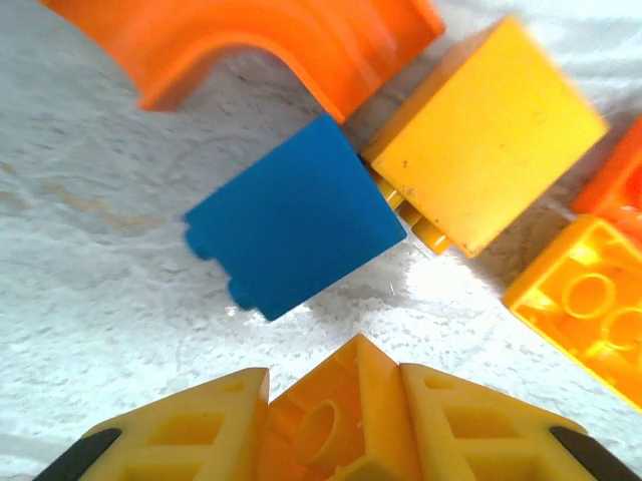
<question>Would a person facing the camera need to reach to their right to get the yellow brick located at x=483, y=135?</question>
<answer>no</answer>
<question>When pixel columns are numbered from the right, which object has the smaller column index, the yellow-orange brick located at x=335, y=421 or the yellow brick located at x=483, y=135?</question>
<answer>the yellow brick</answer>
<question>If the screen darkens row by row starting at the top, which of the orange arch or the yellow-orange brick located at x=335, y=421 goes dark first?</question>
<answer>the orange arch</answer>
